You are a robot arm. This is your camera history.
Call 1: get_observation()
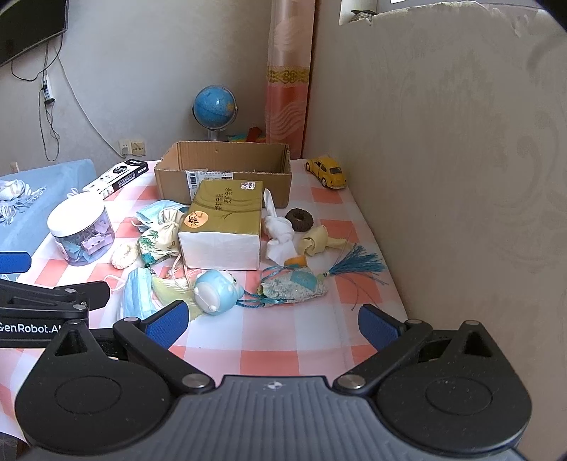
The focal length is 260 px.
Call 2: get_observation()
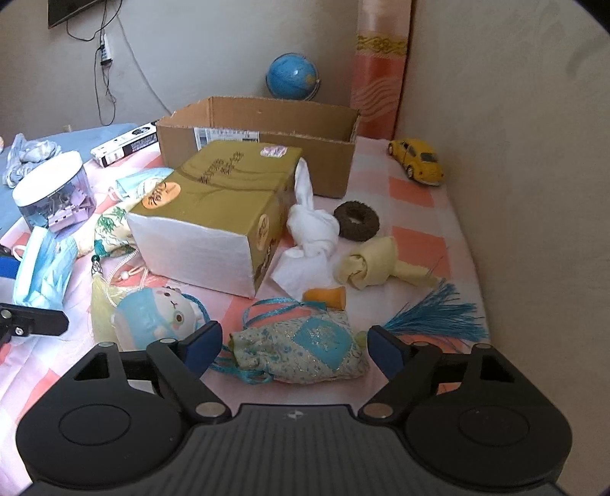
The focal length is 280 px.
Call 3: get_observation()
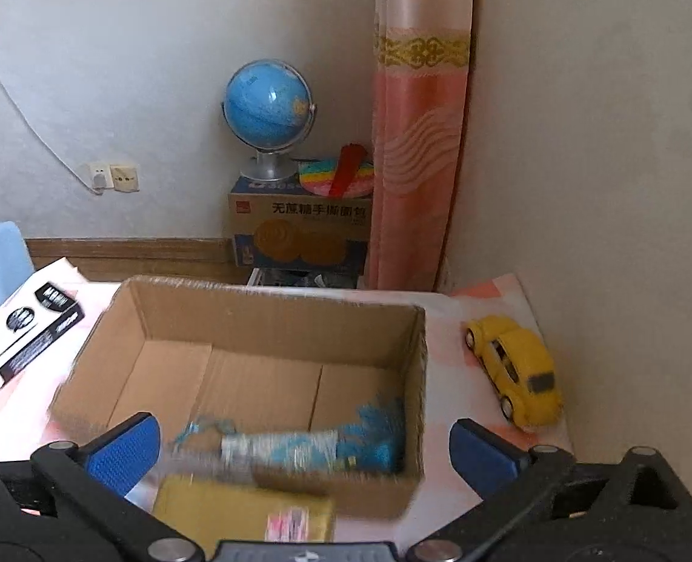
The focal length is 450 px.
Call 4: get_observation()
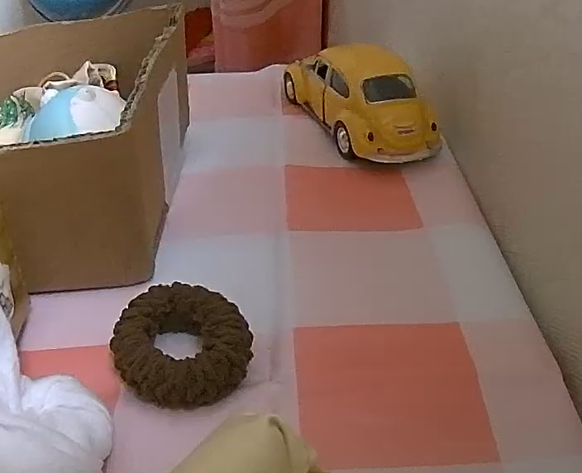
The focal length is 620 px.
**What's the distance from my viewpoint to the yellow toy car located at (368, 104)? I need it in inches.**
11.1 in

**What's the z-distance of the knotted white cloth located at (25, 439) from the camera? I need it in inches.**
5.1 in

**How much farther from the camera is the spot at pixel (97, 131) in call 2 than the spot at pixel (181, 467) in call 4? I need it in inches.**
23.7 in

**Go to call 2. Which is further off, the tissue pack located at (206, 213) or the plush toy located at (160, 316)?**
the tissue pack

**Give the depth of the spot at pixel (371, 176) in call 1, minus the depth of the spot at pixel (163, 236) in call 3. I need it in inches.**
-36.0 in

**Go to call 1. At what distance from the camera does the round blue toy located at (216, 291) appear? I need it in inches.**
9.8 in

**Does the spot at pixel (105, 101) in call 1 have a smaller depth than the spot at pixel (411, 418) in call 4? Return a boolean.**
false

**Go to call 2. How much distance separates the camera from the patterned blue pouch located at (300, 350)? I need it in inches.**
5.7 in

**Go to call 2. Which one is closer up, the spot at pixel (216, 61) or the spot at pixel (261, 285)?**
the spot at pixel (261, 285)

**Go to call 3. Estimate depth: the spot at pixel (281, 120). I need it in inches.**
36.4 in

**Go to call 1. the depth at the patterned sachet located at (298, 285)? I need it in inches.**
11.2 in

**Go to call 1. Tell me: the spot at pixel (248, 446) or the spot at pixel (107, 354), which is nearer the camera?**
the spot at pixel (248, 446)

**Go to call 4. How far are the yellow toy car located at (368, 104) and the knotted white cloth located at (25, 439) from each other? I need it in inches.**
8.2 in

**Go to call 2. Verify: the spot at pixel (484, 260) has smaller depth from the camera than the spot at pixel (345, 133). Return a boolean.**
true

